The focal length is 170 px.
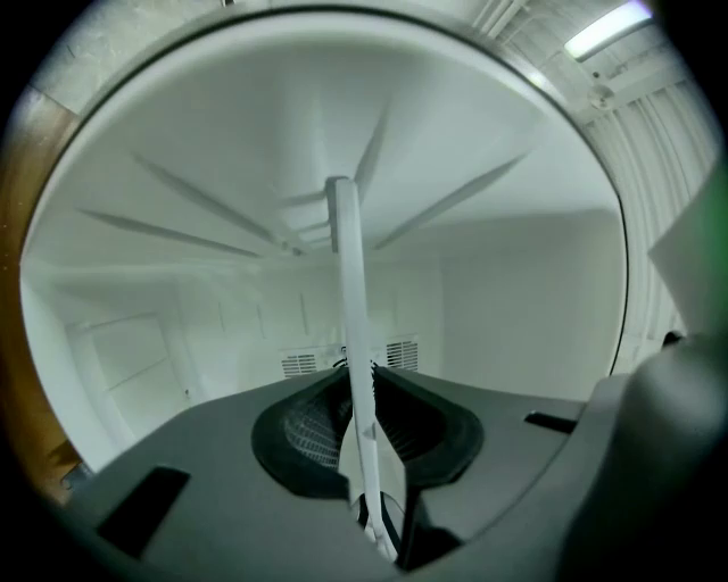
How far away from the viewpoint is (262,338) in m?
0.20

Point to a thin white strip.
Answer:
[348, 297]

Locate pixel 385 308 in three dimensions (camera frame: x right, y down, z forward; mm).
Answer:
(27, 27, 227)

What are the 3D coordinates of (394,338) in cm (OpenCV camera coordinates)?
(4.0, 6.9, 23.2)

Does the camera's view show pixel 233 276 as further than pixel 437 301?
No

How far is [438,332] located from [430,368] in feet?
0.20

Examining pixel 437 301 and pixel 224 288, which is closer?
pixel 224 288

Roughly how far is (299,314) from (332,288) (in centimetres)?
5.4

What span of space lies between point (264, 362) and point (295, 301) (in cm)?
9.7

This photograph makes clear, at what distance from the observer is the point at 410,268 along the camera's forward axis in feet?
0.75

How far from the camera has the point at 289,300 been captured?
20.6cm

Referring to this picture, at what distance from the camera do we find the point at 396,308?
0.755 feet

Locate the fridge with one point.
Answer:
[205,331]

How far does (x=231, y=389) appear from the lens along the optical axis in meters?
0.20

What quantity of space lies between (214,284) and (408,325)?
0.27m

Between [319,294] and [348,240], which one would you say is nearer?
[348,240]

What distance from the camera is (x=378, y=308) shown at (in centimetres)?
22.6

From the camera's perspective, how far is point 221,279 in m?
0.19

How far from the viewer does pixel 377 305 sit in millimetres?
225
